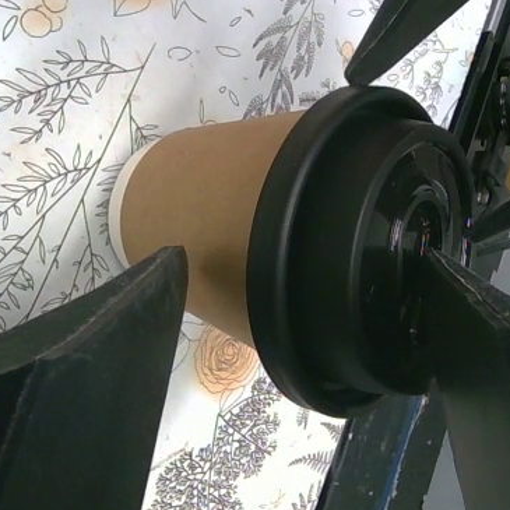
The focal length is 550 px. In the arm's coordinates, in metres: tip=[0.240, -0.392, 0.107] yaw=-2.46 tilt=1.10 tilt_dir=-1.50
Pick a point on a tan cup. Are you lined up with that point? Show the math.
Tan cup: pixel (186, 190)
Going straight down, the gripper lands at: (302, 261)
Gap right in the image: about -0.015 m
Gap up in the image: about 0.019 m
Image right, in the arm's axes = (cos(yaw), sin(yaw)) = (cos(-2.46), sin(-2.46)) = (-0.777, -0.630)
Image up, in the arm's axes = (-sin(yaw), cos(yaw)) = (0.630, -0.777)
Move = gap right * image right + gap up * image up = -0.015 * (-0.777, -0.630) + 0.019 * (0.630, -0.777) = (0.024, -0.005) m
Target = tip + move = (0.240, -0.392) + (0.024, -0.005) = (0.264, -0.397) m
Distance to move = sqrt(0.024^2 + (-0.005)^2) = 0.025 m
Lined up (within 0.02 m)? 0.025 >= 0.02, so no
